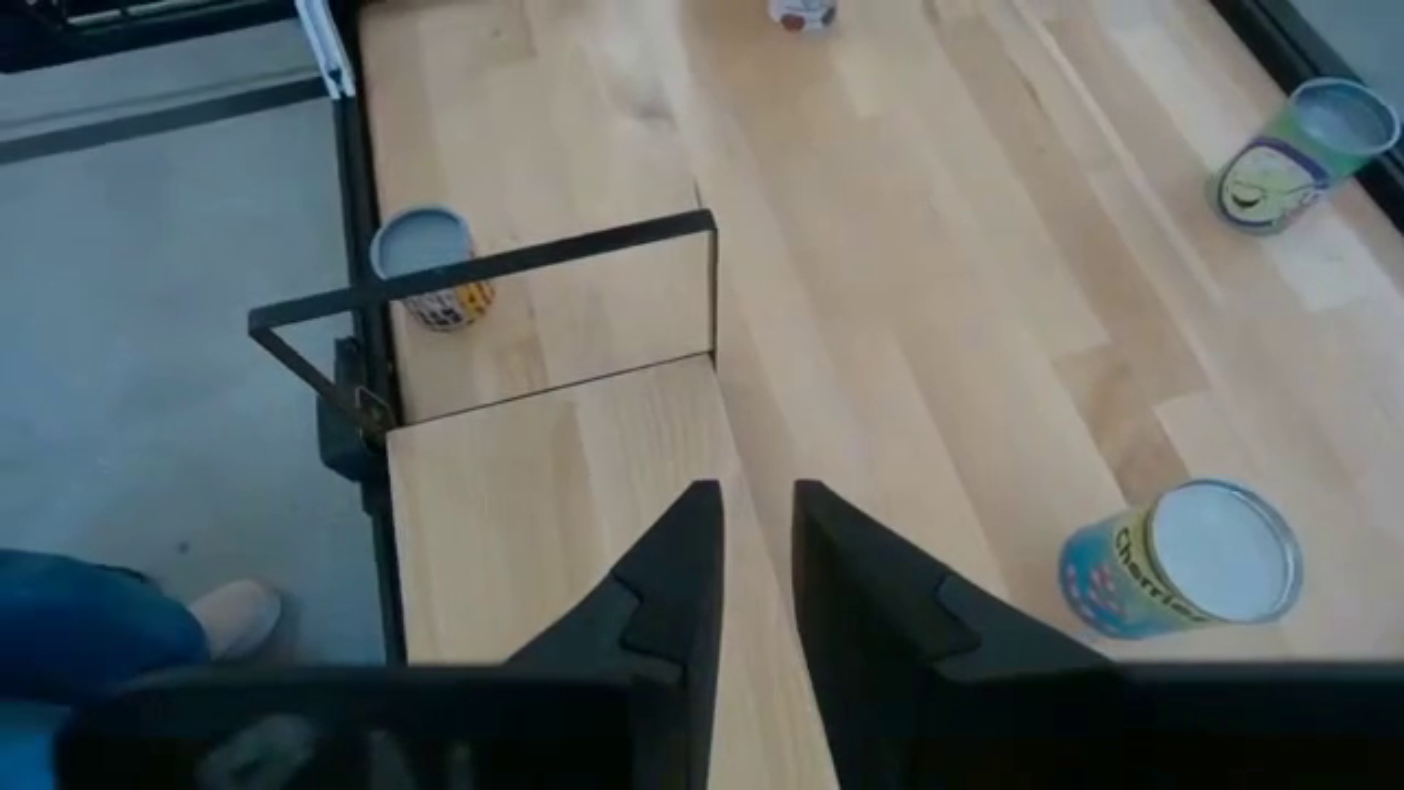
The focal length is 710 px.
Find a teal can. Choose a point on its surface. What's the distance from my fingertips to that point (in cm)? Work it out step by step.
Where the fingertips would meet: pixel (771, 511), depth ≈ 10.9 cm
Teal can: pixel (1332, 130), depth ≈ 44.8 cm
Forward = object depth − fingertip depth = 44.8 − 10.9 = 33.9 cm
Right of the fingertips ≈ 39.3 cm
Down from the fingertips ≈ -18.5 cm
Total distance = √(forward² + right² + down²) = √(33.9² + 39.3² + (-18.5)²) = 55.1 cm
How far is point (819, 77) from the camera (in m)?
0.582
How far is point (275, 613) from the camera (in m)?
1.170
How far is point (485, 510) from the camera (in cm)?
39.7
